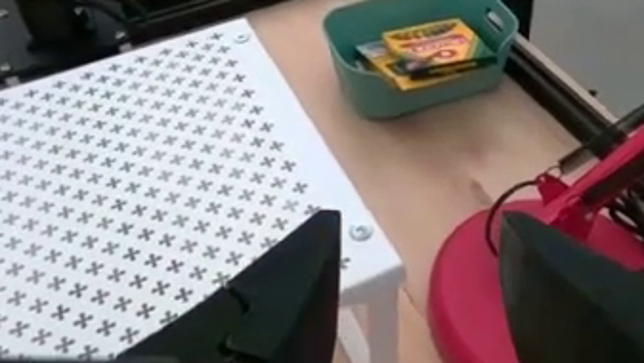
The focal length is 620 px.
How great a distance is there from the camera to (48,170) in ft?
1.063

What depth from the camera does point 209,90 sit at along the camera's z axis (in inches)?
13.93

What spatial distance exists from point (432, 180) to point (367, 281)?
22.8cm

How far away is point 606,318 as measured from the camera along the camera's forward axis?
67 mm

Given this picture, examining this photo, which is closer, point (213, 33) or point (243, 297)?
point (243, 297)

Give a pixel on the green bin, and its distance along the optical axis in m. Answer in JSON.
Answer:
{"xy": [419, 90], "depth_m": 0.503}

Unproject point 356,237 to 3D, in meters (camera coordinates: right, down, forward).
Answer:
(0.015, 0.024, 0.273)

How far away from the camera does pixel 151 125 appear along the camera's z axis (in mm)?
339

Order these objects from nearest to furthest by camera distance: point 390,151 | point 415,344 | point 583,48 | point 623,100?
point 415,344 < point 390,151 < point 623,100 < point 583,48

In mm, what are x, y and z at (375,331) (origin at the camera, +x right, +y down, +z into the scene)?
(26, 70, 297)

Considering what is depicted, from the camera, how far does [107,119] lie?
347mm

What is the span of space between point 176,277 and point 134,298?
18 millimetres

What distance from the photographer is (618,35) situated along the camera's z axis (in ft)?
6.648

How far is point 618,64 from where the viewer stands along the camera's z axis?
6.309ft

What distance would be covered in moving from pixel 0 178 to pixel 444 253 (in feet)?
0.836

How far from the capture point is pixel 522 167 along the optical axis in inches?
18.66

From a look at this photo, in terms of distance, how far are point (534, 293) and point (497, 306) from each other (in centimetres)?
29.6

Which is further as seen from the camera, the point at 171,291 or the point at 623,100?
the point at 623,100
